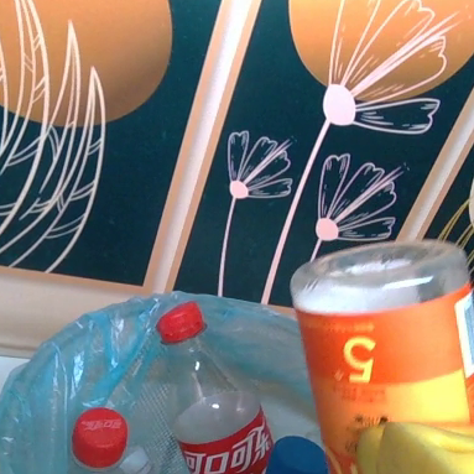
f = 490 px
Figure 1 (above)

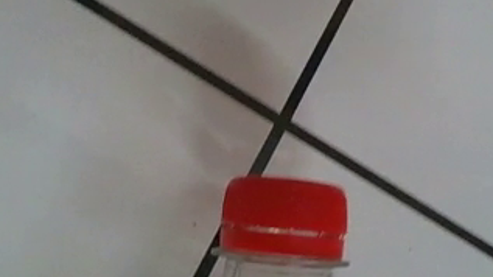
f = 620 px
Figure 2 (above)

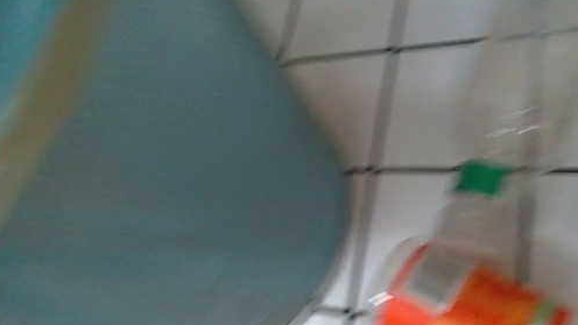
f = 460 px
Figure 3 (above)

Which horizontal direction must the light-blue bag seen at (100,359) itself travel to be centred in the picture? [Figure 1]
right
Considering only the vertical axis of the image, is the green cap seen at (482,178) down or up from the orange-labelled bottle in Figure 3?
up
